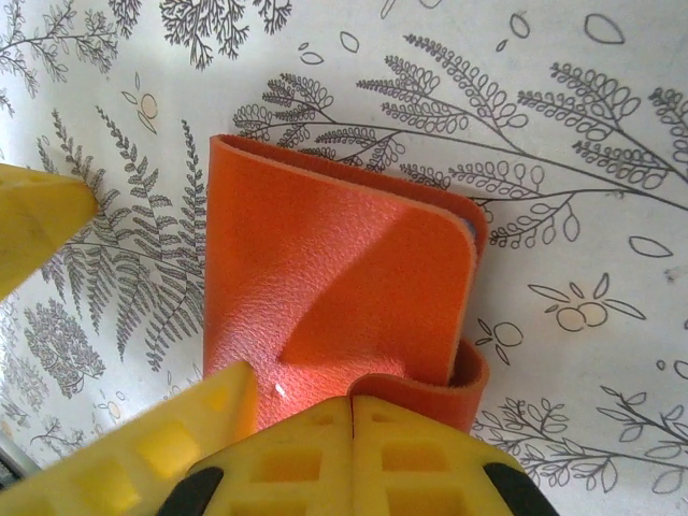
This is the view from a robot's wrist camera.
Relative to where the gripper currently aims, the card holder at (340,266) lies 0.1 in to the left and 1.3 in up.
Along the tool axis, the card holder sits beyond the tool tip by 0.4 in.
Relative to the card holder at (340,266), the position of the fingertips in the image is lower.
